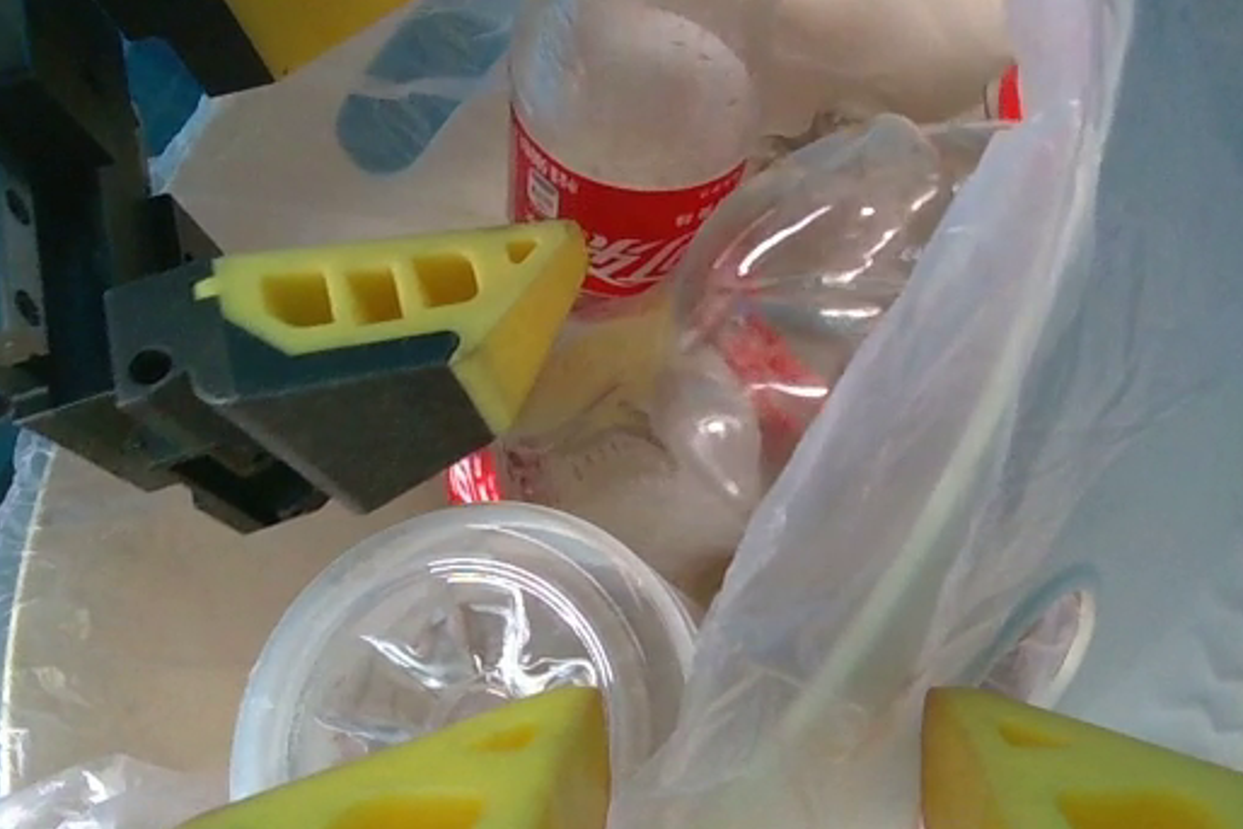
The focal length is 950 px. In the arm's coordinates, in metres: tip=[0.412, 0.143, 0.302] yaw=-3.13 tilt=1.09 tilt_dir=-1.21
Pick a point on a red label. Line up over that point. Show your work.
Red label: at (642, 230)
Spot straight below the gripper: (765, 735)
Offset right in the image: about -0.067 m
Offset up in the image: about 0.129 m
Image right, in the arm's axes = (cos(yaw), sin(yaw)) = (cos(-3.13), sin(-3.13)) = (-1.000, -0.012)
Image up, in the arm's axes = (-sin(yaw), cos(yaw)) = (0.012, -1.000)
Move = offset right * image right + offset up * image up = -0.067 * (-1.000, -0.012) + 0.129 * (0.012, -1.000) = (0.069, -0.128) m
Target = tip + move = (0.412, 0.143) + (0.069, -0.128) = (0.481, 0.015) m
Distance to move = sqrt(0.069^2 + (-0.128)^2) = 0.145 m
Lined up already (within 0.02 m)? 0.145 >= 0.02, so no
